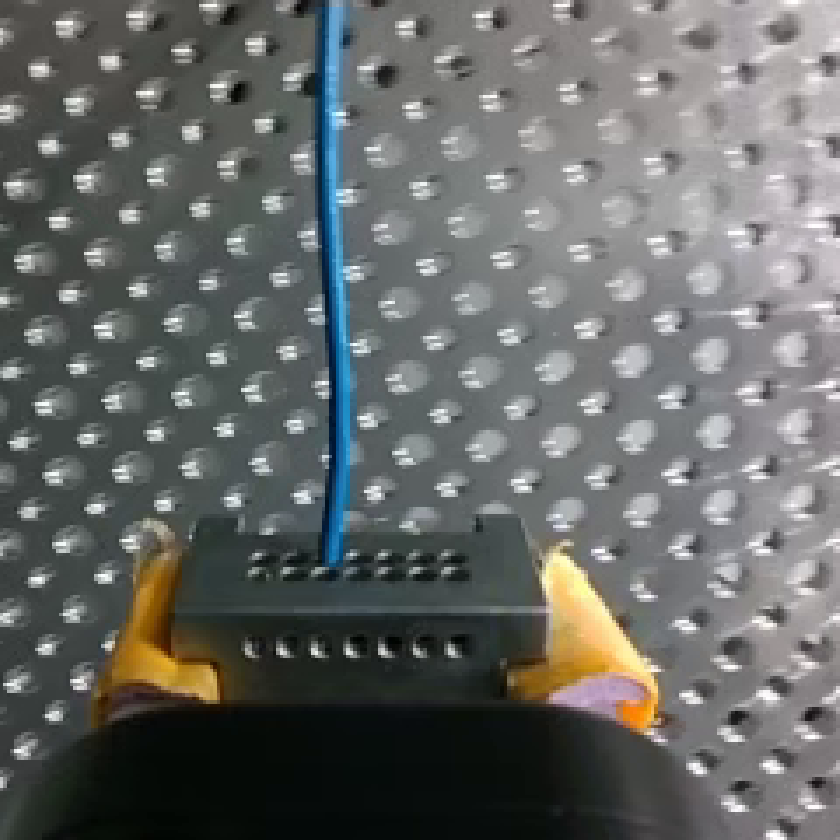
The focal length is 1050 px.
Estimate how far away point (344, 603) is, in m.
0.115
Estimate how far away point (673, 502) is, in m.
0.281
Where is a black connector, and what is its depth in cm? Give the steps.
Location: (358, 607)
Endpoints: (173, 609), (544, 609)
Apparent size = 544 - 173 = 371 px
True size ≈ 4.1 cm
Distance from the camera = focal length × true size / apparent size = 1050 × 4.1 / 371 = 11.6 cm
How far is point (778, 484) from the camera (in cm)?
27.8
